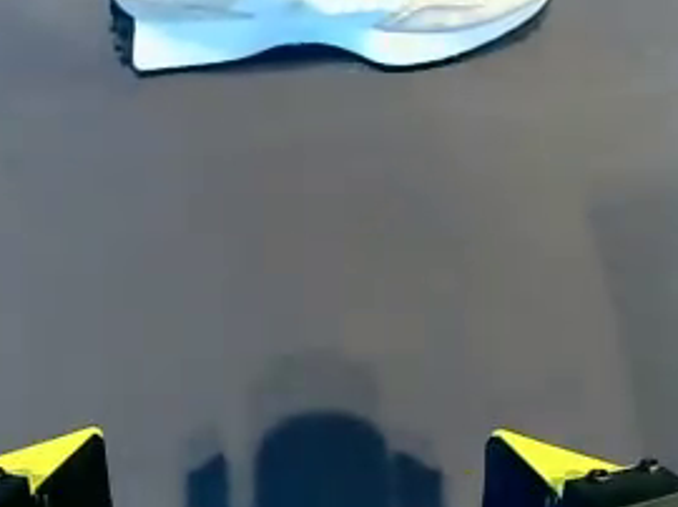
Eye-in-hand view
Is pixel (618, 106) nearer the camera than pixel (48, 297) is? no
Which is further into the scene, pixel (357, 453) or pixel (94, 490)? pixel (357, 453)
How far from the camera would you say pixel (443, 91) is in inches? Digits only. 12.0
Tell me the distance between pixel (48, 297) and pixel (94, 490). [inches] Digits only. 8.2
If you stretched a string from pixel (272, 282) straight to pixel (618, 106), how long would it be in inches? Digits only. 9.9
Quick one: depth of pixel (435, 94) in inches? Digits only. 12.0
